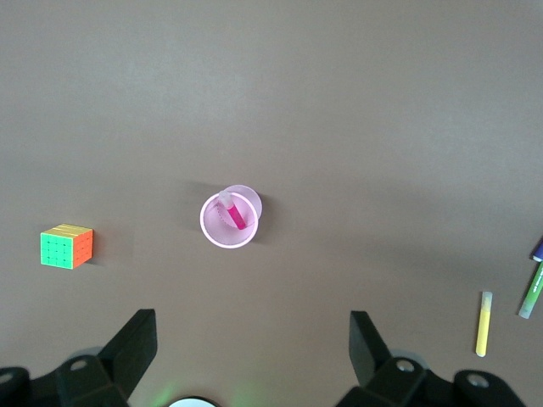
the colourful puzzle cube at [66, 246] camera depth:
57 cm.
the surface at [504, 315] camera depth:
61 cm.
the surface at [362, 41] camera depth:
53 cm.
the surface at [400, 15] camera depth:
51 cm.
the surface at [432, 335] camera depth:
63 cm.
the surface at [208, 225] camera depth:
53 cm.
